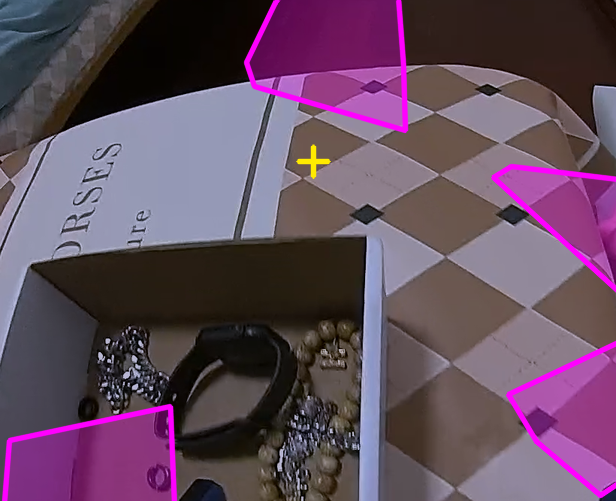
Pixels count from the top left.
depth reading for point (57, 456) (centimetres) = 20.5
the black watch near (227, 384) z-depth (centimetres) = 22.2
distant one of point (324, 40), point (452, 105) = point (324, 40)
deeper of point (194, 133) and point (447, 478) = point (194, 133)
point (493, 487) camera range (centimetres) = 17.0
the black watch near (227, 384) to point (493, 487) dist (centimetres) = 13.6
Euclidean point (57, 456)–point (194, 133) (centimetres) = 23.5
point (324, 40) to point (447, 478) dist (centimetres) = 120.2
